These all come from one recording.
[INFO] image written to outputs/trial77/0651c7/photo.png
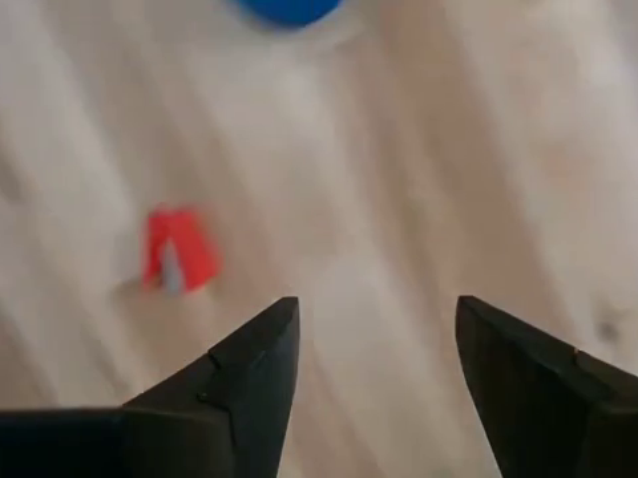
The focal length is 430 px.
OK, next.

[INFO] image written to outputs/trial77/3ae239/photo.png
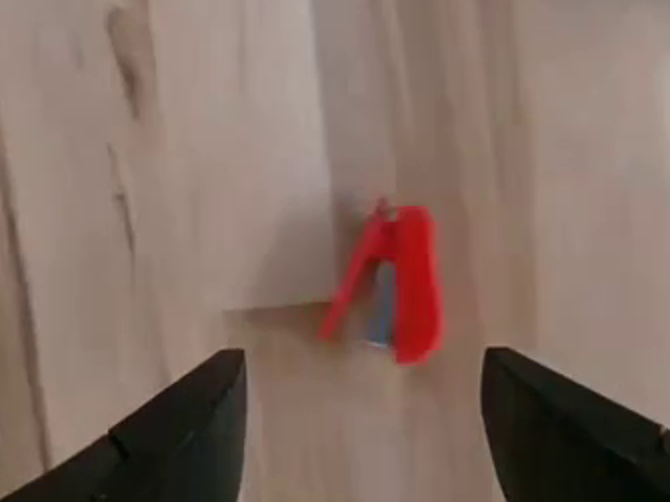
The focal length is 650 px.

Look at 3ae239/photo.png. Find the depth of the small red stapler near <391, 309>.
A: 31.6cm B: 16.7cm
B: 16.7cm

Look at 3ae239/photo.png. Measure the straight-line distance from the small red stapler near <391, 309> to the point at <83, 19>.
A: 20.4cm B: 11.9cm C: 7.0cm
B: 11.9cm

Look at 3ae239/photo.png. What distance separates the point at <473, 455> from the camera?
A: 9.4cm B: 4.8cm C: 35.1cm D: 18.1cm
D: 18.1cm

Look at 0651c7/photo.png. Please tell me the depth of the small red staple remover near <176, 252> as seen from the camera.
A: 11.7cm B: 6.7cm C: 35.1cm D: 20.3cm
D: 20.3cm

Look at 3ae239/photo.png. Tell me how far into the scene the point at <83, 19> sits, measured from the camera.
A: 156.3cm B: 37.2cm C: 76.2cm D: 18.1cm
D: 18.1cm

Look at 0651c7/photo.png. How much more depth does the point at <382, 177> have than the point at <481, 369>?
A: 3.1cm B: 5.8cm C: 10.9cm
C: 10.9cm

